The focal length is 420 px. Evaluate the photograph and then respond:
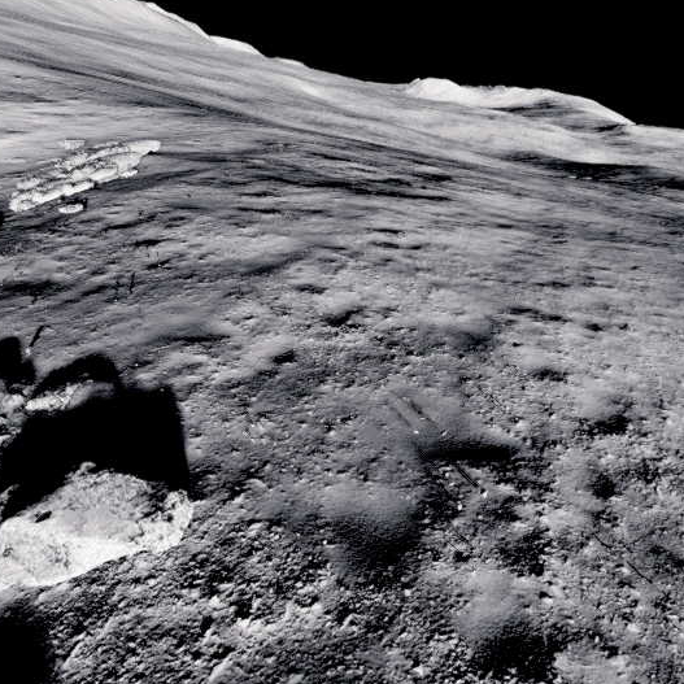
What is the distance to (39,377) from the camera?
532 cm

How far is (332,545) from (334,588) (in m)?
0.35

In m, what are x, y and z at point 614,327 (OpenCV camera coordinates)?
(5.11, -0.28, 8.19)

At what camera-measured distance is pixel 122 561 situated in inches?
139

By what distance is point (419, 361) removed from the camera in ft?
20.7

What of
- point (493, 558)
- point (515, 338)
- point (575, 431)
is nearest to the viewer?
point (493, 558)

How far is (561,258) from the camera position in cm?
1152

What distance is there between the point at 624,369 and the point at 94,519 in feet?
24.9

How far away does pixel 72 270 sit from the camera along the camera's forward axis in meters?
8.02

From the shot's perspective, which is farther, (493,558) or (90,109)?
(90,109)

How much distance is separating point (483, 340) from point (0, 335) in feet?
25.3

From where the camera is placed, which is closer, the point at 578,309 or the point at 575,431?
the point at 575,431

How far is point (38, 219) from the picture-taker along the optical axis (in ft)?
33.1

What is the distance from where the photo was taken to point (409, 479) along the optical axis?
174 inches

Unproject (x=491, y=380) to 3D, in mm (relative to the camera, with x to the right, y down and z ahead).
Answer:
(2092, 543, 6041)

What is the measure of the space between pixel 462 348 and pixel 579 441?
204 cm

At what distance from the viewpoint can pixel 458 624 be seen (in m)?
3.33

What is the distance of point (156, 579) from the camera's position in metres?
3.44

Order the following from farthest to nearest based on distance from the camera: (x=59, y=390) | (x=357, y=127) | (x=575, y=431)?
(x=357, y=127) → (x=575, y=431) → (x=59, y=390)

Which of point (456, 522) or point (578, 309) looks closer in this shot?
point (456, 522)

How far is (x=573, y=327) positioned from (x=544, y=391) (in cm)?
244

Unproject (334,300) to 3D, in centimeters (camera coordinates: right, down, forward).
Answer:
(-15, -75, 744)

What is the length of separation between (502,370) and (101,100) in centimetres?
2818
